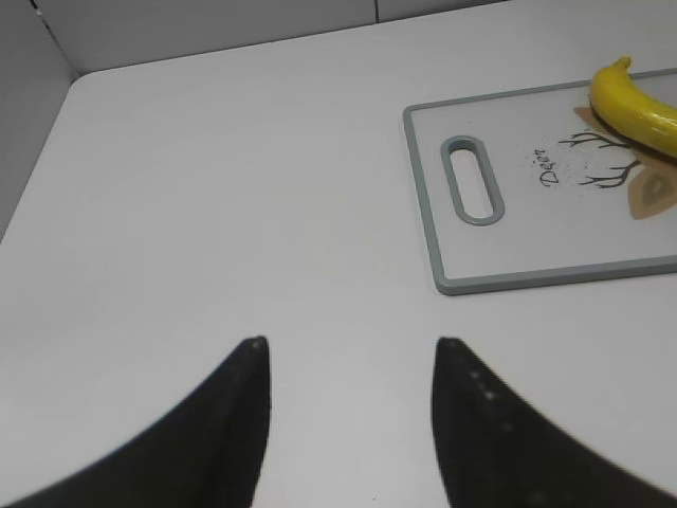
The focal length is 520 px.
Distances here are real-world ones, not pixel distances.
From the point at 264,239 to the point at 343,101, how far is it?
198 millimetres

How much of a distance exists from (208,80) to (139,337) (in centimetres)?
34.5

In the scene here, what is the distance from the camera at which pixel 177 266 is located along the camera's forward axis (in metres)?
0.445

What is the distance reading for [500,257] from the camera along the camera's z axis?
0.396 m

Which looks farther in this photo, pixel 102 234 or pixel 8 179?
pixel 8 179

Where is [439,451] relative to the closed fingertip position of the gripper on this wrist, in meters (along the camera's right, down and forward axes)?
(0.019, 0.014, -0.006)

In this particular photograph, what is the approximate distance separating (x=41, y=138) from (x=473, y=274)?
50.2 cm

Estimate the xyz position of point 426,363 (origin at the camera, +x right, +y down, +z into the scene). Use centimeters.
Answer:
(5.9, 8.6, 35.7)

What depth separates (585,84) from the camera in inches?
20.06

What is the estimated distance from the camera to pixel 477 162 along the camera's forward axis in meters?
0.469

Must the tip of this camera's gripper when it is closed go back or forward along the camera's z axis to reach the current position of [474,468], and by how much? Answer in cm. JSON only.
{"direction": "back", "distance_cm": 3.0}

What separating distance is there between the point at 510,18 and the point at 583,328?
16.23 inches

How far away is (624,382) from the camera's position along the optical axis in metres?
0.330

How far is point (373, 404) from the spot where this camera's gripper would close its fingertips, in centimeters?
23.8

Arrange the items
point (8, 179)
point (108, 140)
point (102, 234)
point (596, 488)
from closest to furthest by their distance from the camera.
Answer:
point (596, 488)
point (102, 234)
point (8, 179)
point (108, 140)

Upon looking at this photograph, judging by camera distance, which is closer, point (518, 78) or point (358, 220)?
point (358, 220)

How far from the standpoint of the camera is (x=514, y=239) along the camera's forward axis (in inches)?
15.94

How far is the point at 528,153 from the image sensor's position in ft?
1.515

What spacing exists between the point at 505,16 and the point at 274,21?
0.278 m

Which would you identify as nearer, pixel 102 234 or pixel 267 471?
pixel 267 471

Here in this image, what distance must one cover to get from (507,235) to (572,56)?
262 millimetres

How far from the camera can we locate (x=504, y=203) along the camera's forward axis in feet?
1.408

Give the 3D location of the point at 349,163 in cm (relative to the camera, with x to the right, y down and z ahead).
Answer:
(0.8, -7.2, 49.7)

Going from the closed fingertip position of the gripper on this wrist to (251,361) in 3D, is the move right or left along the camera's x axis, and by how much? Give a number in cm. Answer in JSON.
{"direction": "left", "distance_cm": 2.0}

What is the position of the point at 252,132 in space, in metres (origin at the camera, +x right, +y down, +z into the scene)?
(-0.094, -0.111, 0.549)

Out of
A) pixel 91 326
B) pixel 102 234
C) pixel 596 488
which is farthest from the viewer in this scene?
pixel 102 234

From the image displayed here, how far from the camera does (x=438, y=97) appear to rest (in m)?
0.540
